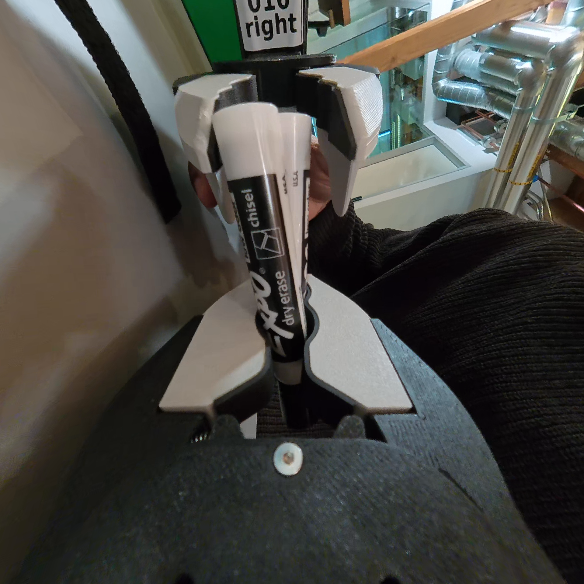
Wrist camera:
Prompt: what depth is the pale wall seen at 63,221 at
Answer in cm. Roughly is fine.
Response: approx. 9 centimeters

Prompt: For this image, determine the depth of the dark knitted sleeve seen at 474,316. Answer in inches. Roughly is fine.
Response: approx. 9 inches

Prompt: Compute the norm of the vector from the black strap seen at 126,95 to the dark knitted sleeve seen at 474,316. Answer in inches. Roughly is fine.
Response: approx. 12 inches

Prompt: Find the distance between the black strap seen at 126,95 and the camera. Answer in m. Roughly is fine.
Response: approx. 0.11 meters

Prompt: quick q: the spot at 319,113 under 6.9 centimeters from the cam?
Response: no

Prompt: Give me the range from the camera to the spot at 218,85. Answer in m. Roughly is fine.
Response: approx. 0.09 meters

